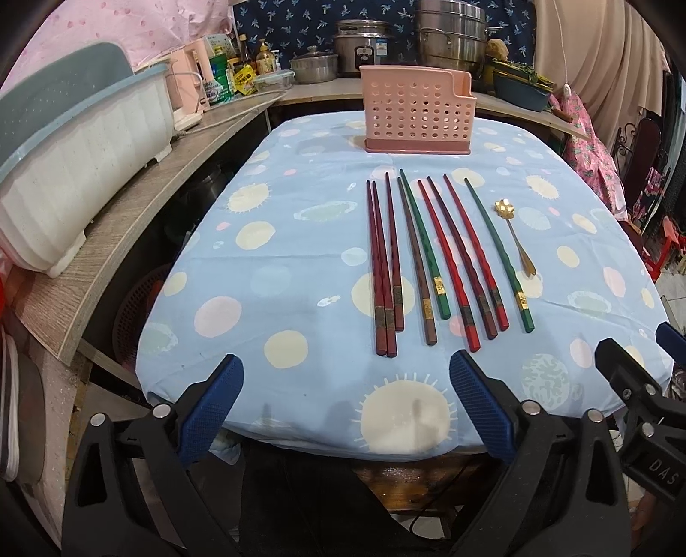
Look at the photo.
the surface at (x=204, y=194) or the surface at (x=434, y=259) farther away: surface at (x=204, y=194)
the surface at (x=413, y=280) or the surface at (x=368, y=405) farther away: surface at (x=413, y=280)
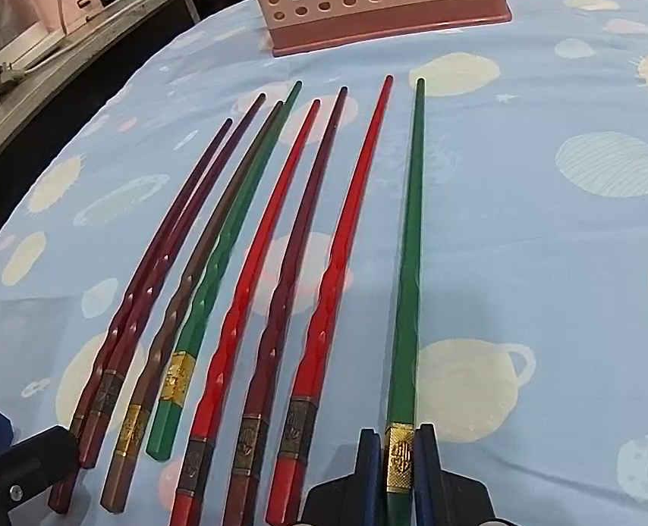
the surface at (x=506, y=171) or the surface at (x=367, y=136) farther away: surface at (x=367, y=136)
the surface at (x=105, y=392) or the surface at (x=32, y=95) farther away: surface at (x=32, y=95)
